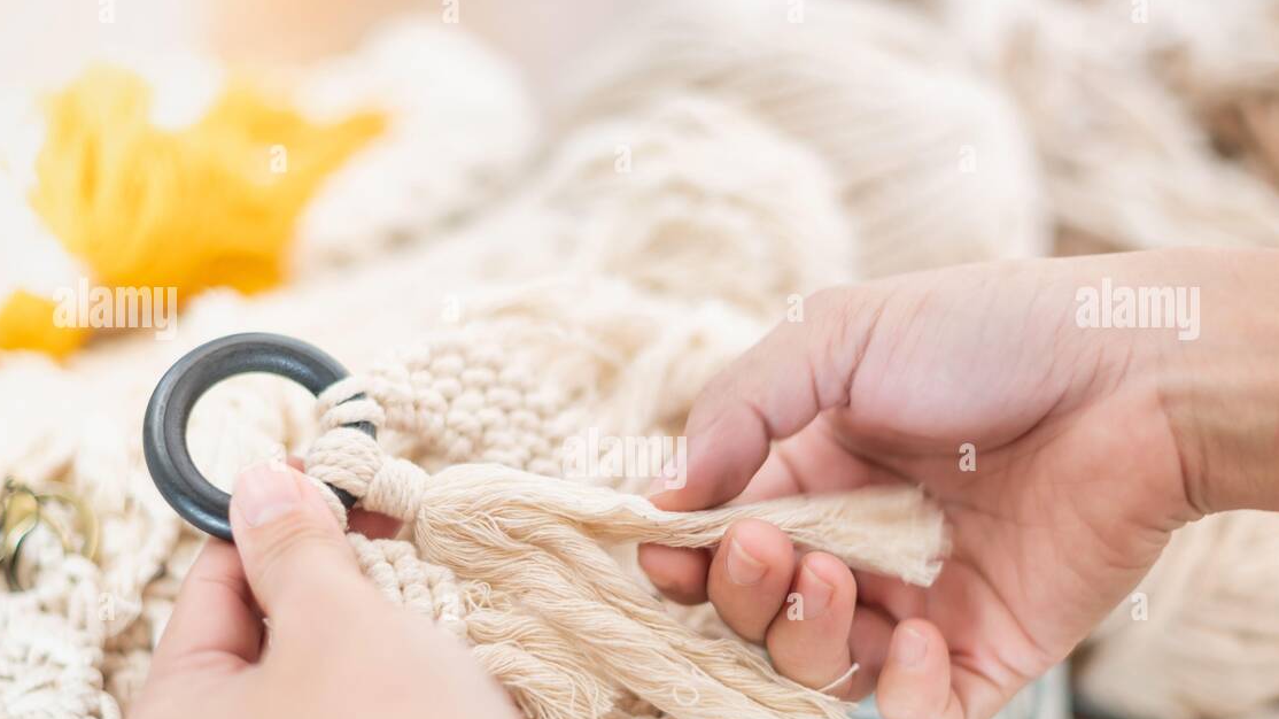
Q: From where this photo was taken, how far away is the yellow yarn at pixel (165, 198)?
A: approx. 40.6 cm
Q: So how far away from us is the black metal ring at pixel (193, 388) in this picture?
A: approx. 30.0 cm
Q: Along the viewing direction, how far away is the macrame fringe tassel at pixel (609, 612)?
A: approx. 31.7 cm
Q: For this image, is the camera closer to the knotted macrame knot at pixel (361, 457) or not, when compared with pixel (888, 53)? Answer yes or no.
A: yes
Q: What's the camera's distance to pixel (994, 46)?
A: approx. 50.2 cm
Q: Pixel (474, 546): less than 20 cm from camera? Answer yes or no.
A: no
